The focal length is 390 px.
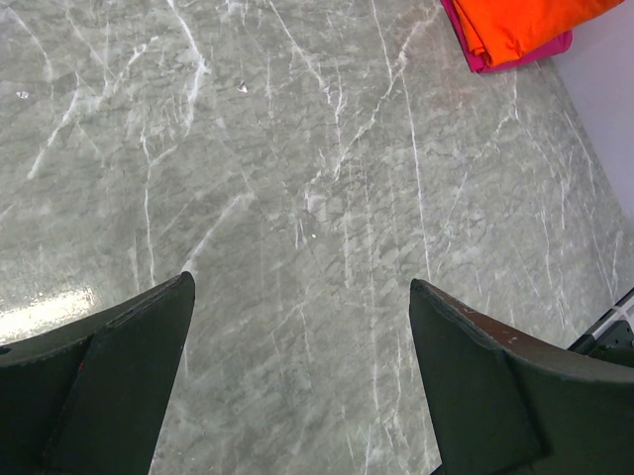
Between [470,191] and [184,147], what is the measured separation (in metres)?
0.35

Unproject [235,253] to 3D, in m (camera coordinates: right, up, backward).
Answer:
(-0.069, -0.012, -0.334)

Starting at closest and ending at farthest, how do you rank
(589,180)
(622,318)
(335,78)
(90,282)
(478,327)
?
1. (478,327)
2. (90,282)
3. (335,78)
4. (622,318)
5. (589,180)

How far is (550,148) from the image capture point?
1.979ft

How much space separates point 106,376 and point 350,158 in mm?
358

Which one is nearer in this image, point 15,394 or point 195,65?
point 15,394

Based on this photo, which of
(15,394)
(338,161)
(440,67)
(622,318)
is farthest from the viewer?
(622,318)

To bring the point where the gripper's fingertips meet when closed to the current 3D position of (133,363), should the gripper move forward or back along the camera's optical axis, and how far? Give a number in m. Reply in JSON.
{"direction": "back", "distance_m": 0.048}

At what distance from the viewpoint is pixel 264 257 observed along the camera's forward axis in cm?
34.5

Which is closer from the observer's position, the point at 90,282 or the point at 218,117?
the point at 90,282

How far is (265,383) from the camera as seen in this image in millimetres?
319

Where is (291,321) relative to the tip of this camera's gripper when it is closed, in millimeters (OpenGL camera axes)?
(-15, -54, -193)

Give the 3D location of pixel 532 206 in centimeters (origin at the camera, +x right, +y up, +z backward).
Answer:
(30.7, 4.8, -54.5)

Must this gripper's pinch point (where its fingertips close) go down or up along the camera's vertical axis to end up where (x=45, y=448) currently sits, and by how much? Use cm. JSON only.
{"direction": "down", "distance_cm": 2.1}

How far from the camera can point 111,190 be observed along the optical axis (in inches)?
11.85

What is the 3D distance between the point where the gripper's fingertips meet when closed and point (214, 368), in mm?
191

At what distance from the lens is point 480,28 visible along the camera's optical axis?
0.53 meters

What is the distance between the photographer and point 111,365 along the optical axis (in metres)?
0.09

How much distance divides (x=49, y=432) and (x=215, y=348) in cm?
24.5

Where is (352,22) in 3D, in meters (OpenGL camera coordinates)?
(0.044, 0.265, -0.468)

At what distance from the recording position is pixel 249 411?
30.8 centimetres

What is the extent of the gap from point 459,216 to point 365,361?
22.0 cm

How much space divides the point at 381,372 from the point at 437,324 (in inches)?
10.94

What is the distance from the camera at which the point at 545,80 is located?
0.65m

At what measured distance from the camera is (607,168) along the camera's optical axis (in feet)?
2.21

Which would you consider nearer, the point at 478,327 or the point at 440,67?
the point at 478,327

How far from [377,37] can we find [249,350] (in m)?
0.40
